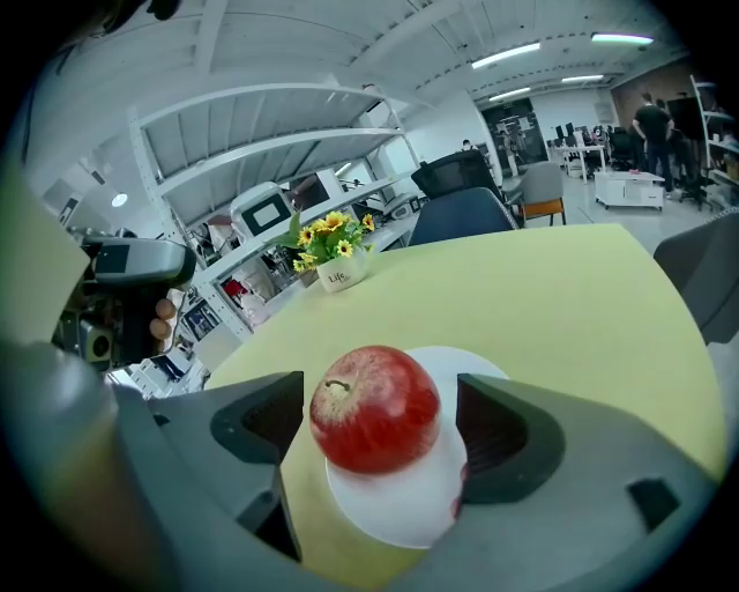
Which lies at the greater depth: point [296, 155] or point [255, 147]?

point [296, 155]

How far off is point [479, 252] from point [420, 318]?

17.7 cm

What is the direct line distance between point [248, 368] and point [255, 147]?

95.4 cm

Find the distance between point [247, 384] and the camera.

5.8 cm

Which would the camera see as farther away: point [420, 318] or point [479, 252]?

point [479, 252]

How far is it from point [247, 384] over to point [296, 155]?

139.4 cm

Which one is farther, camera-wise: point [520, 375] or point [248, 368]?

point [248, 368]

